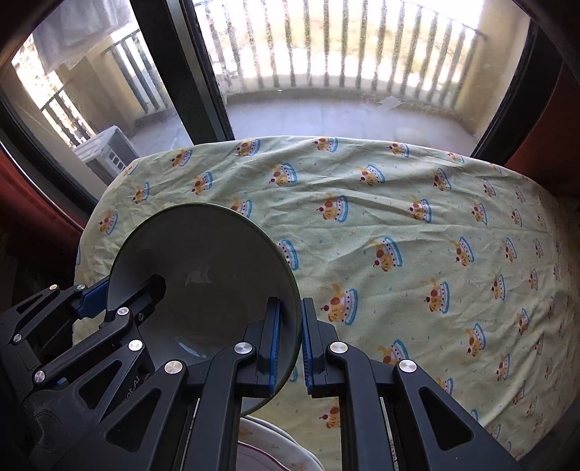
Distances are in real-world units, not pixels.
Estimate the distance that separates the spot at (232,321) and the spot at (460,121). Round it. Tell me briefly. Best guess: 26 inches.
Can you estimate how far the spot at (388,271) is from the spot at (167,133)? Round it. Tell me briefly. 79 inches or so.
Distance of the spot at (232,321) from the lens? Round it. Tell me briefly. Approximately 5 inches.
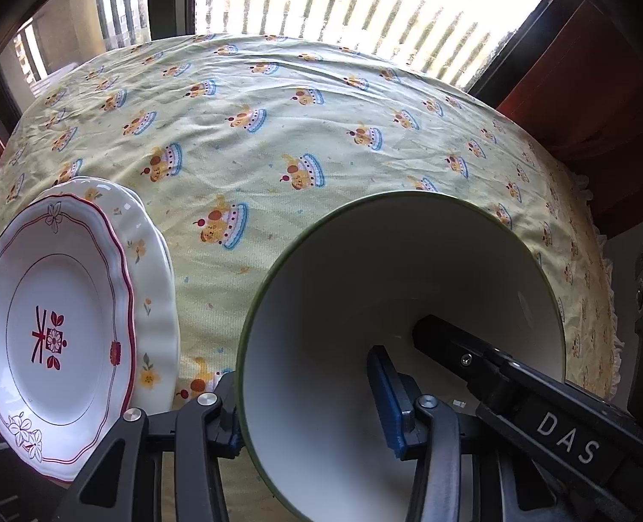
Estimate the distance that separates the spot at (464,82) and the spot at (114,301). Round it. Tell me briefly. Best guess: 31 inches.
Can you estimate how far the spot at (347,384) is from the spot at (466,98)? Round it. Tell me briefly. 20 inches or so.
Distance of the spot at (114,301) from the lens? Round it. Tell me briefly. Approximately 4 inches.
